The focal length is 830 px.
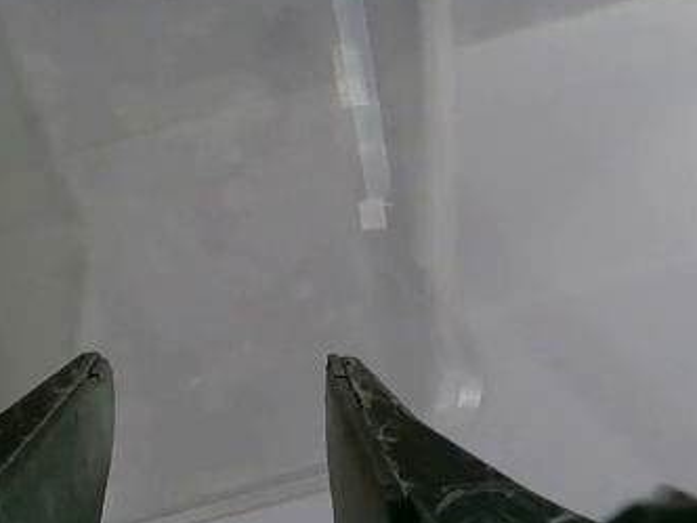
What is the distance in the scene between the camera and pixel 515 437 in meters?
0.730

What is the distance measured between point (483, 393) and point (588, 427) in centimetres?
9.2

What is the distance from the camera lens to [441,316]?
0.748 metres

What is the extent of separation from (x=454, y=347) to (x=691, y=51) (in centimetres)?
36.1

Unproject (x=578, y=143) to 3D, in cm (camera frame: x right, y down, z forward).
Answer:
(20.8, -10.7, 79.0)

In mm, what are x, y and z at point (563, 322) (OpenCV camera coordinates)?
(187, 54, 753)

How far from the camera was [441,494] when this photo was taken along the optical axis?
0.274 feet

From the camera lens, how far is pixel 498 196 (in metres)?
0.775

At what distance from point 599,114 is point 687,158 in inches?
3.44

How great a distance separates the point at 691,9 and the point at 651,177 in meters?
0.173

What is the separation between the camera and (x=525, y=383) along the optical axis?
740 millimetres

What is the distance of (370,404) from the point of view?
0.115m

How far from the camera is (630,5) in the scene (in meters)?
0.821

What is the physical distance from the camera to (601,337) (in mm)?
752

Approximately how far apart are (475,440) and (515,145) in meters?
0.270

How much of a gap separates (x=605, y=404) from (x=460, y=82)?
1.041 ft

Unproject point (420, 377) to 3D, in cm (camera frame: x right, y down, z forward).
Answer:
(6.2, 10.2, 73.7)

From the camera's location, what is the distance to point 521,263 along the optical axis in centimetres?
76.4
